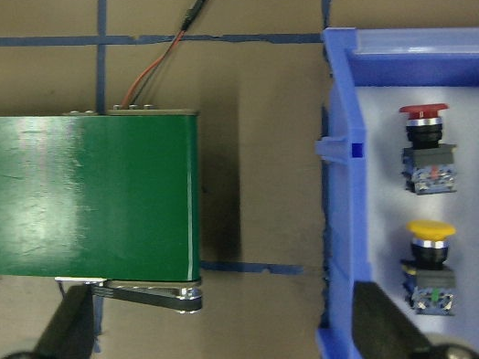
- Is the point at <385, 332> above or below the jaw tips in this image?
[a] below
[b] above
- a
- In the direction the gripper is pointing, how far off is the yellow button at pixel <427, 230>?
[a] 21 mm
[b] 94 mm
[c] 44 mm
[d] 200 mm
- d
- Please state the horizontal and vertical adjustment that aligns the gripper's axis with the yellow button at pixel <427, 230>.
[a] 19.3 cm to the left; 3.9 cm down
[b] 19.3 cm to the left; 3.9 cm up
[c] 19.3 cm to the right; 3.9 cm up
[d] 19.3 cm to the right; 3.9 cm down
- d
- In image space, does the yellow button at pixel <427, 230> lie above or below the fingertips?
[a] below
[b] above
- b
